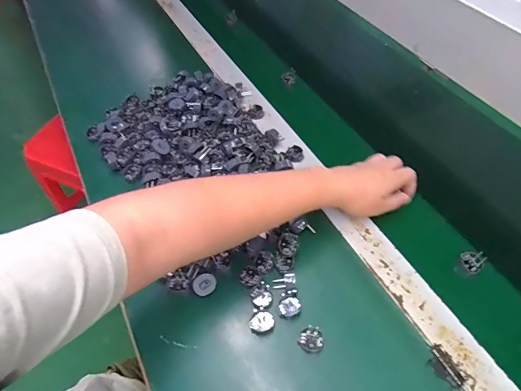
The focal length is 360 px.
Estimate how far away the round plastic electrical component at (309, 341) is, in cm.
41.5
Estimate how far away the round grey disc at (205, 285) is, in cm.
45.3
